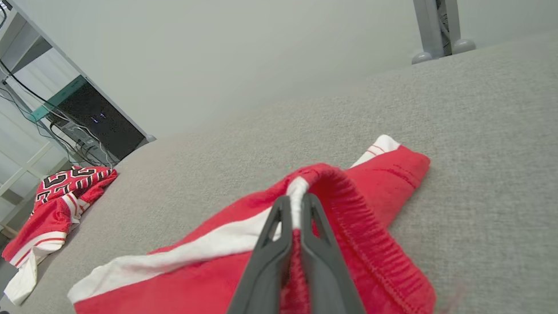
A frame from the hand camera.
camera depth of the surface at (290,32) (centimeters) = 58
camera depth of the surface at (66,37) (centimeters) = 83
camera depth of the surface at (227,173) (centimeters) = 31
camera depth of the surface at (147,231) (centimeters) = 31
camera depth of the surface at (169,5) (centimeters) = 63
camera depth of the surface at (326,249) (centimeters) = 7
